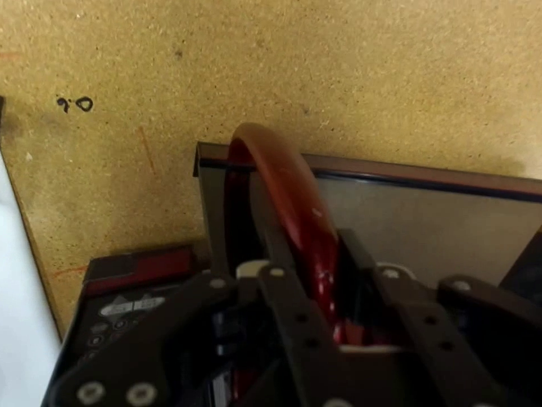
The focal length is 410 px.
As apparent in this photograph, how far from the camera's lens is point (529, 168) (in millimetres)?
469

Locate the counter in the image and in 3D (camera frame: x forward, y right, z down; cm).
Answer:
(356, 68), at (38.4, 7.7, -12.3)

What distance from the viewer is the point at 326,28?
0.363m

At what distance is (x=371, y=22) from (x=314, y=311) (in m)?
0.334

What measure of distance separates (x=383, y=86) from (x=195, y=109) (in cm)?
17.6

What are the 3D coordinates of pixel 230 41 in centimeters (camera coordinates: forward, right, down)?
(35.1, -3.5, -13.8)

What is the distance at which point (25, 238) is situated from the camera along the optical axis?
38.4 cm

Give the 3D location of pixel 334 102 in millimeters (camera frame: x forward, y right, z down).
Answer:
(393, 59, -95)

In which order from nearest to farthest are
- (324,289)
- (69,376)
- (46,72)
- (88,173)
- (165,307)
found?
(69,376) → (165,307) → (324,289) → (46,72) → (88,173)

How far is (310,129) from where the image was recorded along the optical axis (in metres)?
0.399

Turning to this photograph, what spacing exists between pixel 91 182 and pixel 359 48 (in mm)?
274

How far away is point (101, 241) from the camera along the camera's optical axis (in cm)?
40.5

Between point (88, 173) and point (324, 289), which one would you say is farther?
point (88, 173)

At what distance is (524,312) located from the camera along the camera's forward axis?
0.114 metres

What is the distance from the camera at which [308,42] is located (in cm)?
36.5

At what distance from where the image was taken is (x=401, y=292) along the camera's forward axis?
12.0 centimetres

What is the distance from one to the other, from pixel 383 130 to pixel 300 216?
0.943 ft
